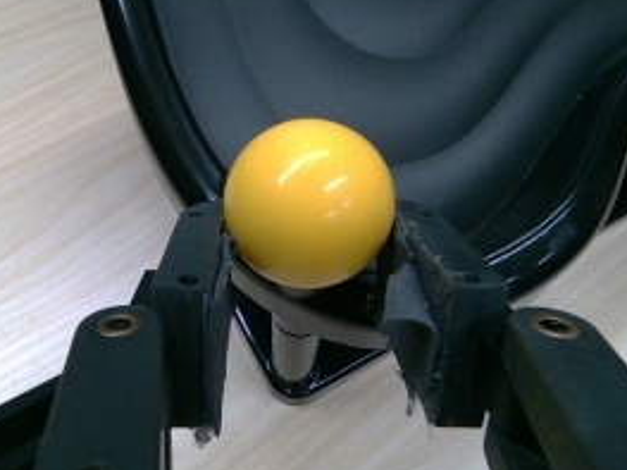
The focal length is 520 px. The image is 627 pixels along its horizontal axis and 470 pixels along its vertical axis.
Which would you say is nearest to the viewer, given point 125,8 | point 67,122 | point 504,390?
point 504,390

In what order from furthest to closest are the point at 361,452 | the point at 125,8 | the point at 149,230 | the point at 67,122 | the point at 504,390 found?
the point at 67,122
the point at 149,230
the point at 361,452
the point at 125,8
the point at 504,390

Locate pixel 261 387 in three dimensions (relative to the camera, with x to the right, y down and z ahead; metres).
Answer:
(-0.022, 0.061, 0.209)

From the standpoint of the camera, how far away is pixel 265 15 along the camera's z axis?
147mm

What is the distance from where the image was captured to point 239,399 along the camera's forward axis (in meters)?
0.207

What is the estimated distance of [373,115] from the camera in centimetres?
15.6

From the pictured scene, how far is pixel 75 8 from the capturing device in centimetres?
31.1

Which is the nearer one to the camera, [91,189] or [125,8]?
[125,8]

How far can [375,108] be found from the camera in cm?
15.6

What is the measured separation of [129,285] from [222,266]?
0.156m

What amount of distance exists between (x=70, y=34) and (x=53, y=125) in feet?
0.237

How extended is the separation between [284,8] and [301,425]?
15.1cm

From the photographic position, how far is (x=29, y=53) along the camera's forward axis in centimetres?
29.1

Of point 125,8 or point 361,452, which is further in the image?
point 361,452

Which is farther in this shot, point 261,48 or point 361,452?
point 361,452

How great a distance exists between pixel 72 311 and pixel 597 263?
234 mm

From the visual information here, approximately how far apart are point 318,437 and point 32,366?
12.2cm

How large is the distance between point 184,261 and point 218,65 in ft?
0.258

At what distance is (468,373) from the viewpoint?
80 millimetres

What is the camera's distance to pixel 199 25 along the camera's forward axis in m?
0.138

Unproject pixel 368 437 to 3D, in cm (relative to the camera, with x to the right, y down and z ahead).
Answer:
(2.0, 7.8, 20.4)

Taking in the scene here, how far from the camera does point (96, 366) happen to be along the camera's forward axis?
61mm

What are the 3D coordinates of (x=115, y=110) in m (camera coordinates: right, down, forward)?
(-0.109, -0.069, 0.273)
